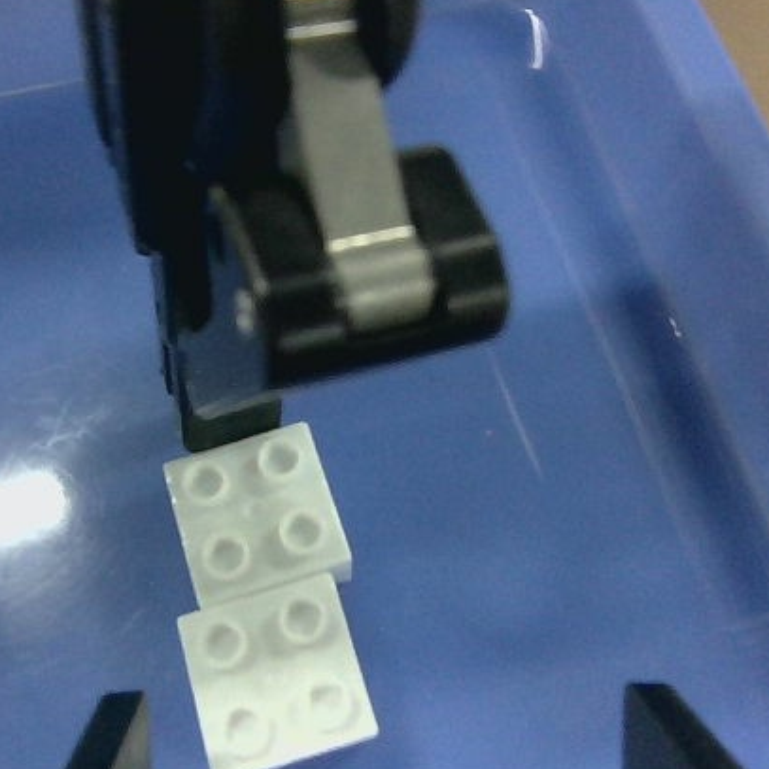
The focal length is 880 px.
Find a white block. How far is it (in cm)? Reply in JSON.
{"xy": [273, 669], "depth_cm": 16.6}
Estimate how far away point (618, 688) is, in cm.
18.3
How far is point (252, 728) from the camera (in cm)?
16.3
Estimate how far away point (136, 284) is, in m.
0.224
